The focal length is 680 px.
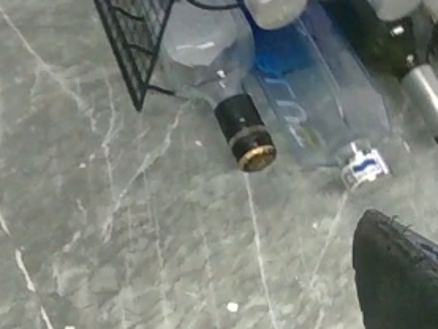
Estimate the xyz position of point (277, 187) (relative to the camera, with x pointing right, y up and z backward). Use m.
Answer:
(0.044, -0.017, -0.532)

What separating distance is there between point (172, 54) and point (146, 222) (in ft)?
0.396

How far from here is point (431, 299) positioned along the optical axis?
0.108 metres

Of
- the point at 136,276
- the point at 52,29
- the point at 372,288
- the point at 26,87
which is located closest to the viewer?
the point at 372,288

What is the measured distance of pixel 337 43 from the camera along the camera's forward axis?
0.534m

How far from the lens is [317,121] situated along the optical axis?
50.5 cm

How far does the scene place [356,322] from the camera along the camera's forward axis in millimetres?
494

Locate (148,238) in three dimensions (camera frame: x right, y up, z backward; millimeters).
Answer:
(-50, -51, -476)

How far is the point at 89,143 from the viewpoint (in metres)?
0.501

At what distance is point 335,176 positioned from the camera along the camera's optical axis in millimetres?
555

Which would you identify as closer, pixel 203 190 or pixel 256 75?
pixel 203 190

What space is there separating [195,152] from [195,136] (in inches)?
0.59

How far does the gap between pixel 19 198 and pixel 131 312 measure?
0.357ft

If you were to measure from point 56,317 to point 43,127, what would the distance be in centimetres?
14.3

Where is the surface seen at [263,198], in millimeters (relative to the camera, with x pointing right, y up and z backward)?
(33, -25, -523)

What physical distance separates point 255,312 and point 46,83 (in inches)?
9.07

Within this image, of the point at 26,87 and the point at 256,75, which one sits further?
the point at 256,75

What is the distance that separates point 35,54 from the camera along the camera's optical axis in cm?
52.7

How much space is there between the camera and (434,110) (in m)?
0.551

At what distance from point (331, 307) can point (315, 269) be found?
29 millimetres

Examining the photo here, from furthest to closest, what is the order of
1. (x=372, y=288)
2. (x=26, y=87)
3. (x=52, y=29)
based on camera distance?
(x=52, y=29) → (x=26, y=87) → (x=372, y=288)

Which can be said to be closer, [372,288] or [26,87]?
[372,288]

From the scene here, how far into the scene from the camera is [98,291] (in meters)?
0.445
